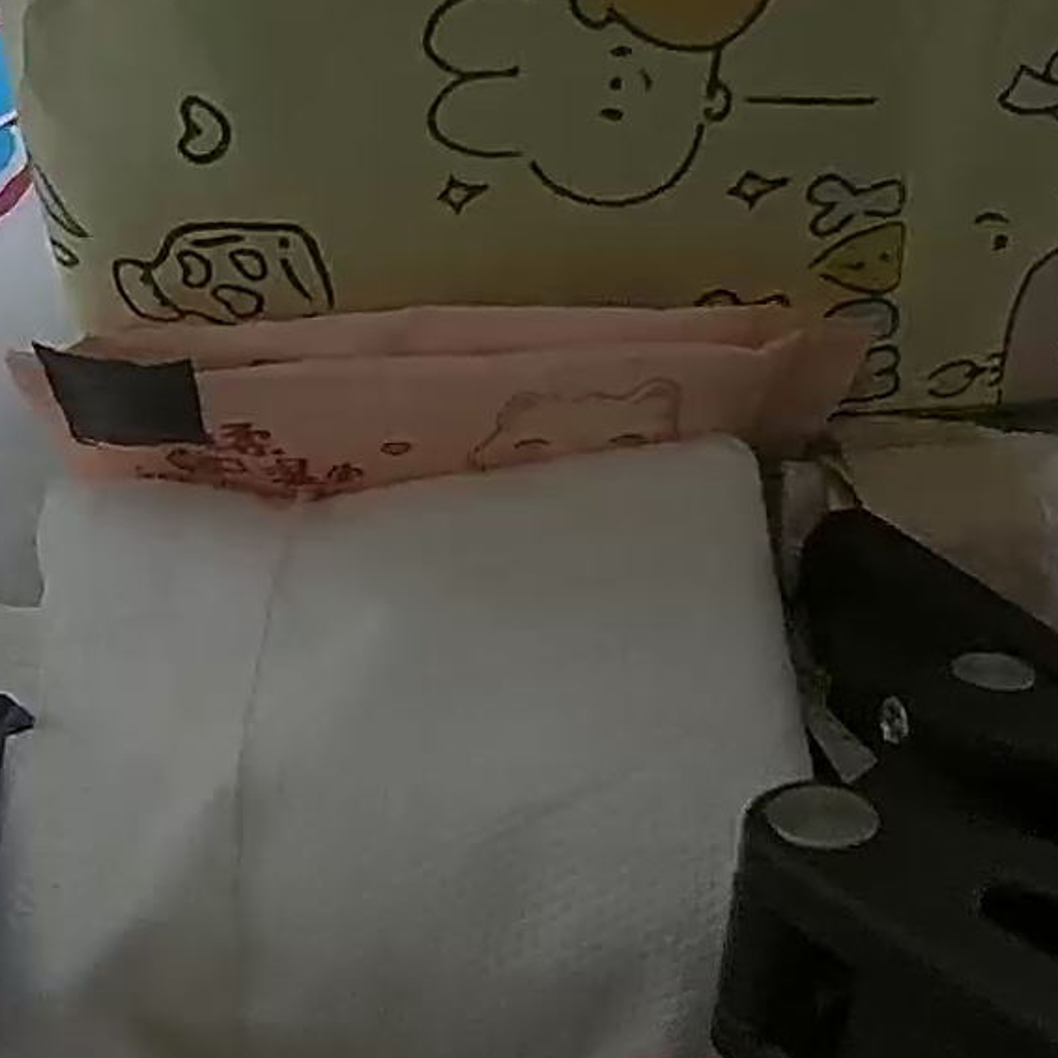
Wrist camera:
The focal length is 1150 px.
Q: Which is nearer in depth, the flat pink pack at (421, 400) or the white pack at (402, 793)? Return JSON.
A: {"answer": "white pack"}
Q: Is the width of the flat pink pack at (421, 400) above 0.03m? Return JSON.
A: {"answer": false}
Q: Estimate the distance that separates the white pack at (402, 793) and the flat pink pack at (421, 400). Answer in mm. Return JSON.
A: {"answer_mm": 43}
